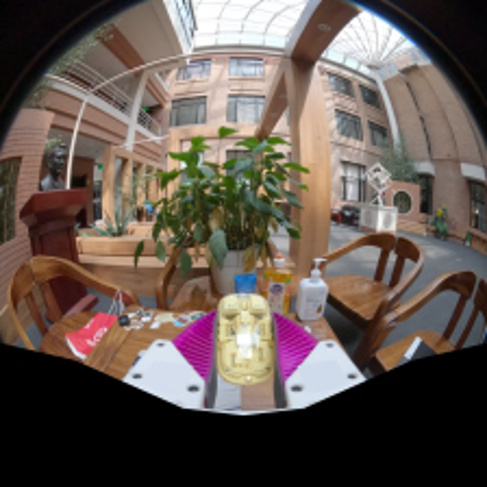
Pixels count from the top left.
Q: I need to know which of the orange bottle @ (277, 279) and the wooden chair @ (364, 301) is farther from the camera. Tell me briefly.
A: The wooden chair.
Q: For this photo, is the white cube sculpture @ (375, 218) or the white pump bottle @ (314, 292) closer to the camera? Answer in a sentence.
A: The nearer one is the white pump bottle.
